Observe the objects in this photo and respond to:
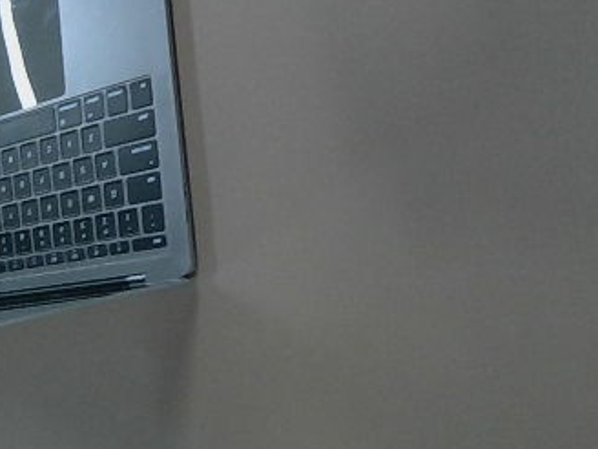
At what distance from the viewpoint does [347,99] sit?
42.7cm

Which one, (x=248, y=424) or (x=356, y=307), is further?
(x=248, y=424)

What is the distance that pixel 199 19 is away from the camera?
1.565ft

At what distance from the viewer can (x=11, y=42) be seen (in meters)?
0.548

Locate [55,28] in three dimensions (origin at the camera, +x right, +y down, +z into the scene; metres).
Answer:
(-0.155, -0.125, 0.526)

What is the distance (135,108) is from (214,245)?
95 mm

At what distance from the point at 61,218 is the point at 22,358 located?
106 millimetres

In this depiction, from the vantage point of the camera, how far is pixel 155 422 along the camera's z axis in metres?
0.490

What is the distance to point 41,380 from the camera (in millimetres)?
542

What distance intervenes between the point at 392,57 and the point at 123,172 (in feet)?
0.576

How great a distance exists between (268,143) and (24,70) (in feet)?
0.644

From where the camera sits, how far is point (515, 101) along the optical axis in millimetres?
384

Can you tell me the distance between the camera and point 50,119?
1.728 feet

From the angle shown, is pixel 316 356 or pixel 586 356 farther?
pixel 316 356

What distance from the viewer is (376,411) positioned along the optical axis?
1.368ft

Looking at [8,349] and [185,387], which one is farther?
[8,349]

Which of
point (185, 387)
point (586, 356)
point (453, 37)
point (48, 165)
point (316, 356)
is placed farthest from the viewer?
point (48, 165)

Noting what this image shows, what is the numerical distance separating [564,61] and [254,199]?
0.169 meters

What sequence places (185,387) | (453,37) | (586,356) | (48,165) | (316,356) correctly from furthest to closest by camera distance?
(48,165), (185,387), (316,356), (453,37), (586,356)

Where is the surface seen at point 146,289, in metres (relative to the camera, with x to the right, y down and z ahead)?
(-0.088, 0.038, 0.483)

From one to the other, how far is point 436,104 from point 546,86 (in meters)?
0.049

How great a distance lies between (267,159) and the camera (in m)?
0.451

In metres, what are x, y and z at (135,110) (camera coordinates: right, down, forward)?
(-0.096, -0.067, 0.489)
